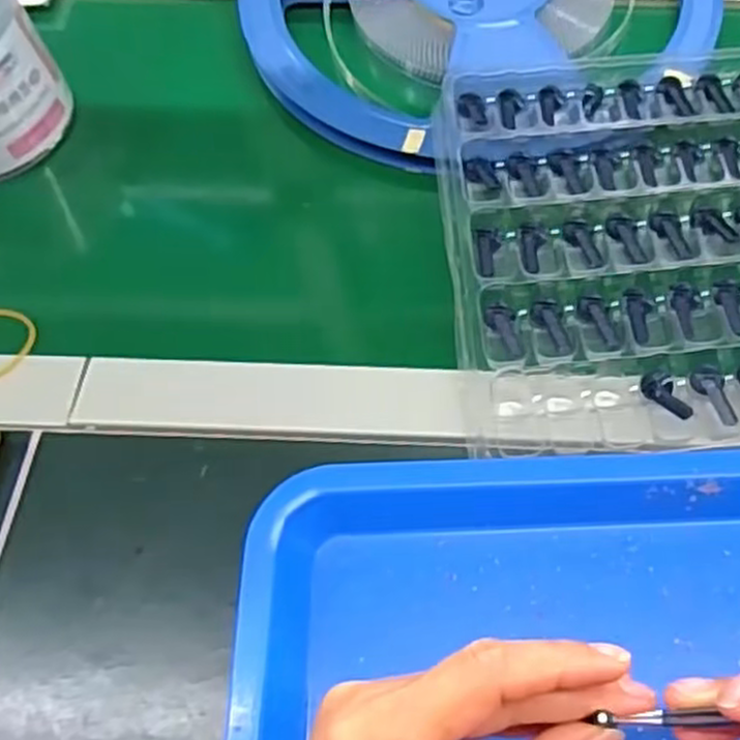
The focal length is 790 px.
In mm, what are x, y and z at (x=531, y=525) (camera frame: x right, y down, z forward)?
(76, 72, 354)

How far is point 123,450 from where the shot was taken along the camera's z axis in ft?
1.37

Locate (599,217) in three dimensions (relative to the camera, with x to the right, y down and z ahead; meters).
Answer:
(0.127, -0.082, 0.415)

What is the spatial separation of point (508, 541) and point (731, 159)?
251mm

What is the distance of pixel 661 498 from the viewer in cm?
33.9

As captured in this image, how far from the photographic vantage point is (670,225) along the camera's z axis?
0.41 meters

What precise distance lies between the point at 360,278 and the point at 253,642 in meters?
0.66

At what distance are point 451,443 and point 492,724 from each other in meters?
0.18

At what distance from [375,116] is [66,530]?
29.1 cm

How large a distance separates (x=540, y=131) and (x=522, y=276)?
99mm

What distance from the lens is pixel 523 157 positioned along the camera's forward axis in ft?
1.44

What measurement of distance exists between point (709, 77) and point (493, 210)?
16.4cm

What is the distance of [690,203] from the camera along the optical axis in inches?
16.22

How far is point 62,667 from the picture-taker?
1.202 feet

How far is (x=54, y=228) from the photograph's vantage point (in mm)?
599

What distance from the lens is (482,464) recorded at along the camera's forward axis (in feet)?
1.18

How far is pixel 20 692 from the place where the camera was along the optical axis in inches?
14.34

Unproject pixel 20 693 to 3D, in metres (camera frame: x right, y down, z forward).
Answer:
(-0.146, 0.140, 0.364)

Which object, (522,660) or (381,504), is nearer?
(522,660)
